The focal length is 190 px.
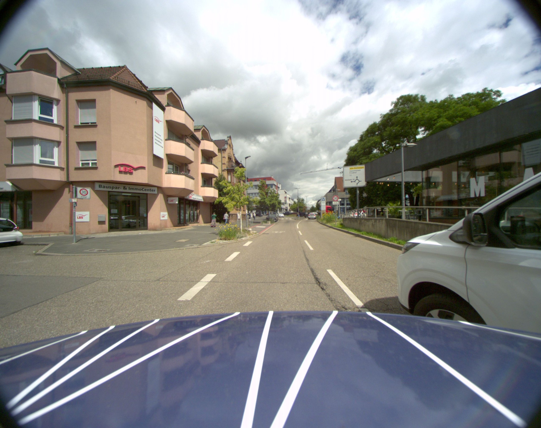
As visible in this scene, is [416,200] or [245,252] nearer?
[245,252]

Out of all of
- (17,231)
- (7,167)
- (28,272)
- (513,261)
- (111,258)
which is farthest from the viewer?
(7,167)

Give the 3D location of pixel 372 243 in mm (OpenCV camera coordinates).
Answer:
(4842, 1304, 9091)

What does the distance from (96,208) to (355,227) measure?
60.9ft

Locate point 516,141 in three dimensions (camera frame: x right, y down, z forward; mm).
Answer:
(8650, -2631, 6711)

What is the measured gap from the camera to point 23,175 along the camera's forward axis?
11655mm

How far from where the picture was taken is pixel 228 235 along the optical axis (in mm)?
10806

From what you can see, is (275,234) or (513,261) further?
(275,234)

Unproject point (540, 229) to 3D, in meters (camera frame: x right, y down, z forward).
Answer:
(1.91, 0.09, 1.35)

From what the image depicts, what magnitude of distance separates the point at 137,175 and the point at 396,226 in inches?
634

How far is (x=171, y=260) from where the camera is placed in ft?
23.5

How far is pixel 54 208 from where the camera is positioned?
42.1ft

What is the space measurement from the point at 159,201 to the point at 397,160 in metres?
17.4

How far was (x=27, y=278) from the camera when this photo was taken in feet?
17.7

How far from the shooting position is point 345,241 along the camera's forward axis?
1018 centimetres

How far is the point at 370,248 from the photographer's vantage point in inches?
331

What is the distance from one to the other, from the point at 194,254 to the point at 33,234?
13.7 metres

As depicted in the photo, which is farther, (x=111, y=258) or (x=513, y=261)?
(x=111, y=258)

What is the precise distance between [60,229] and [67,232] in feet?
1.83

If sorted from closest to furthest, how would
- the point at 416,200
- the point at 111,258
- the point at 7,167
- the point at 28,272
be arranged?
the point at 28,272 < the point at 111,258 < the point at 7,167 < the point at 416,200

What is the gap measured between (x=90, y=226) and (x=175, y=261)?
1022 cm

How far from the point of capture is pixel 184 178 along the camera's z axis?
53.3 ft

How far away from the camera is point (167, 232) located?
15.4 m
